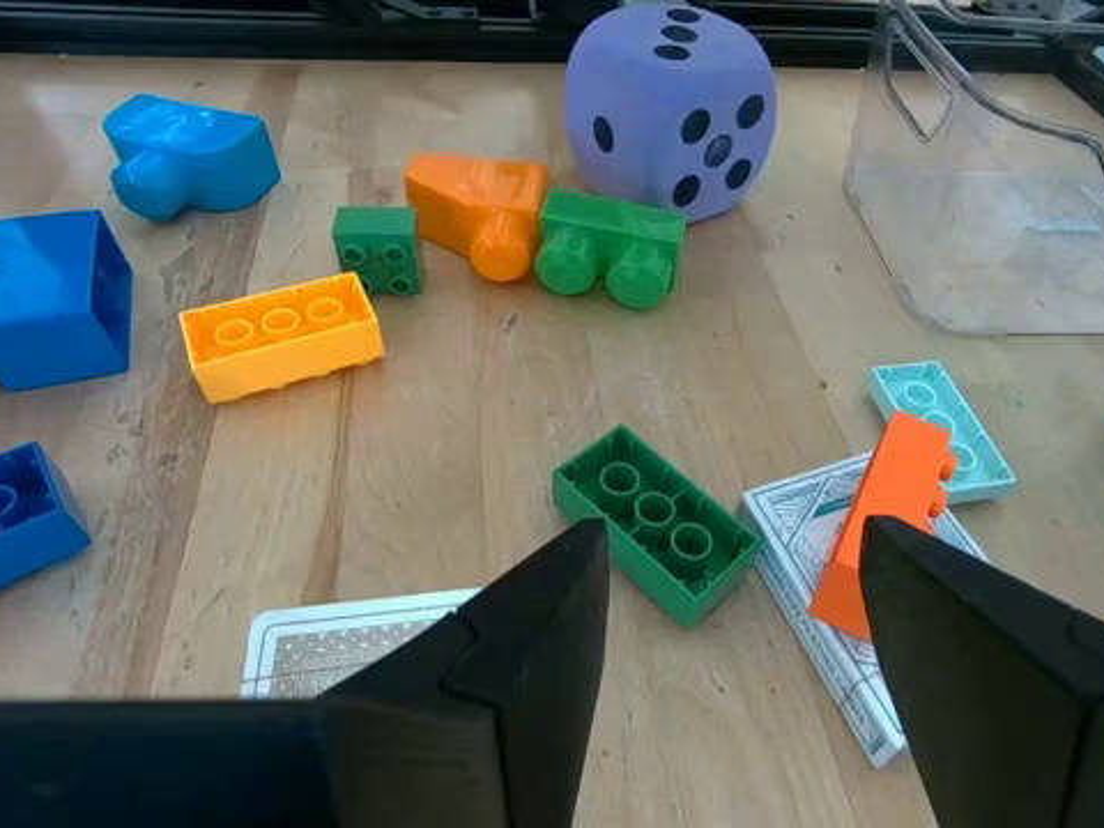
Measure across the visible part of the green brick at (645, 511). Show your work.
True size ≈ 6.6 cm
Opposite edges: (582, 451), (727, 589)
Size in the image = √((727 - 582)² + (589 - 451)²) = 200 px
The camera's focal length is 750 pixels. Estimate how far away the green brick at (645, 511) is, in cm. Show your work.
Depth = focal length · true size / size in the image = 750 · 6.6 / 200 = 24.8 cm
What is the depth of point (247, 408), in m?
0.272
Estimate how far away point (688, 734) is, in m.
0.213
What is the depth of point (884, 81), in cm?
35.1
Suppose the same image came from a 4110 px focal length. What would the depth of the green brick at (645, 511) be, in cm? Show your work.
Depth = focal length · true size / size in the image = 4110 · 6.6 / 200 = 135.6 cm
